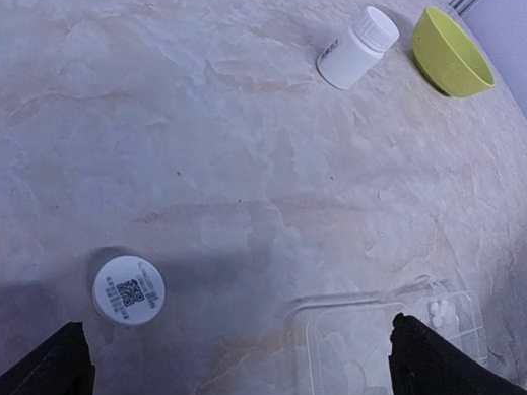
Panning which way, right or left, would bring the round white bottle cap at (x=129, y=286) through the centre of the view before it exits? Left.
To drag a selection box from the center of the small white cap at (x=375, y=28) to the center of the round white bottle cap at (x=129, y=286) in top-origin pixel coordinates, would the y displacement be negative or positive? Positive.
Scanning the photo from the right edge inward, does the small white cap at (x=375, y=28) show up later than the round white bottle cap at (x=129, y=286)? No.
